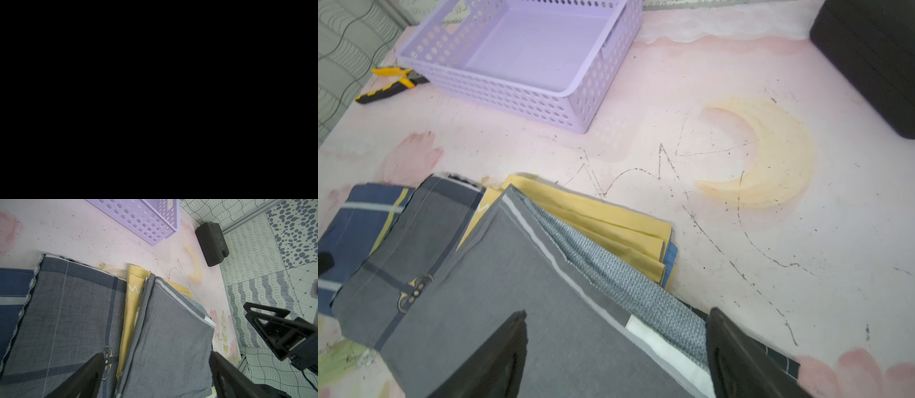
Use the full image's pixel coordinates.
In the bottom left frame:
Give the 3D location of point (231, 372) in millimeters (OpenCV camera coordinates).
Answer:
(47, 46, 71)

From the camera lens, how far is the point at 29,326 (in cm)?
12.1

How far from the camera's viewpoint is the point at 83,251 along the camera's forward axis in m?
0.191

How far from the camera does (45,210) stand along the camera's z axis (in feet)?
0.552

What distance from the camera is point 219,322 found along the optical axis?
0.495m

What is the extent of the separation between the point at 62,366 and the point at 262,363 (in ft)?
2.728

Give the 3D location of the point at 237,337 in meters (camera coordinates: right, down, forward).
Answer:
(0.472, 0.228, 0.657)

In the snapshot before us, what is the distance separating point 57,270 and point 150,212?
0.603 feet

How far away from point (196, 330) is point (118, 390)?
210 mm

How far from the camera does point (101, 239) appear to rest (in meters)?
0.216

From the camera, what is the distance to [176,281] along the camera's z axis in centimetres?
34.6

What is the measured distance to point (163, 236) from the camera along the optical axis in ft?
0.893

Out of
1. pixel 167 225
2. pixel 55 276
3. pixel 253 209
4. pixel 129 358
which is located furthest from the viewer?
pixel 253 209

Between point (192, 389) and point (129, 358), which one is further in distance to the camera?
point (192, 389)

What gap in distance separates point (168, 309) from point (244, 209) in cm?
72.2

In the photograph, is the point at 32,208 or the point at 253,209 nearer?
the point at 32,208

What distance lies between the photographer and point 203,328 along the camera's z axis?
30.8 centimetres

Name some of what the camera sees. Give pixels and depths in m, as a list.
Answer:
- plaid grey-blue cloth (68,311): 0.145 m
